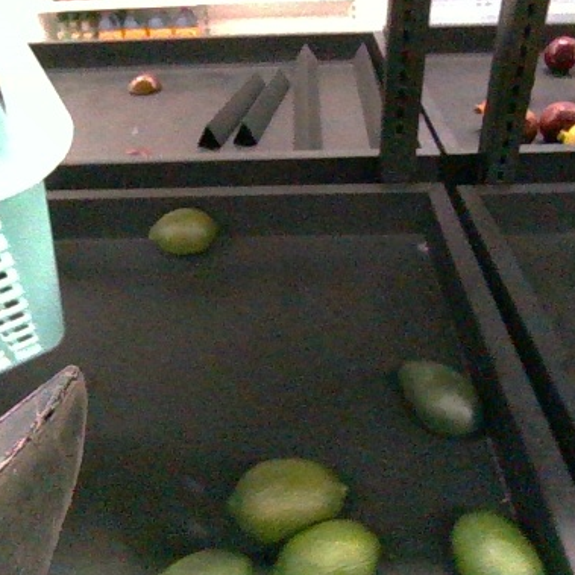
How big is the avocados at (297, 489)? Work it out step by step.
Real size ≈ 9.2 cm
Edge pixels: (233, 518), (334, 473)
Size in the image = √((334 - 233)² + (518 - 473)²) = 111 px
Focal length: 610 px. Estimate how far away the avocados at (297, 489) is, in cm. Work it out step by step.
Distance from the camera = focal length × real size / size in the image = 610 × 9.2 / 111 = 50.6 cm
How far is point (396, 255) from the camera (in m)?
0.833
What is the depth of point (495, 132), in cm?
85.5
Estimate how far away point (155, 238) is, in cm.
85.1
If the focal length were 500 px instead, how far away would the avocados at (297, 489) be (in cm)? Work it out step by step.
Distance from the camera = focal length × real size / size in the image = 500 × 9.2 / 111 = 41.4 cm
